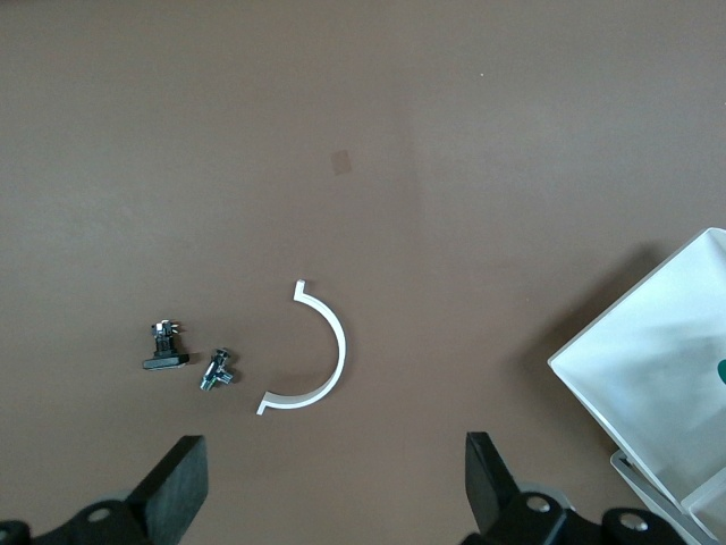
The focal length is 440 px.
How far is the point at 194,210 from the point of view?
0.591 m

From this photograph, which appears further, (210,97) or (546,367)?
(546,367)

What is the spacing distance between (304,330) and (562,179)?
1.325ft

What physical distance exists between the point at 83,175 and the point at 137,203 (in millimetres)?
81

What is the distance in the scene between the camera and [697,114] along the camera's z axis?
573 millimetres

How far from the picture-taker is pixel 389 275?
0.601m

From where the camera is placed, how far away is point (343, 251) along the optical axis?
59.8 centimetres

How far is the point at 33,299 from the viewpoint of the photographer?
1.987 ft

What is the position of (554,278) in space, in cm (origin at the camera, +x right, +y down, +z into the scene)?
(25.7, 0.2, 60.1)

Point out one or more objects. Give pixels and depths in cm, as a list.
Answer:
- drawer (669, 342): 56.6 cm

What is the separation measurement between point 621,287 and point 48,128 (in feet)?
2.635

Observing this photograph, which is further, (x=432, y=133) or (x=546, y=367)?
(x=546, y=367)

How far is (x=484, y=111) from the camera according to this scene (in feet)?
1.884

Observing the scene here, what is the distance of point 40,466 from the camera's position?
0.635 meters

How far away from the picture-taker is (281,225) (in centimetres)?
59.3

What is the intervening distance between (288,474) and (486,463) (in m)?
0.581

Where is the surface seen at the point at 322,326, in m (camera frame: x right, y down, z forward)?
(-0.061, 0.068, 0.610)
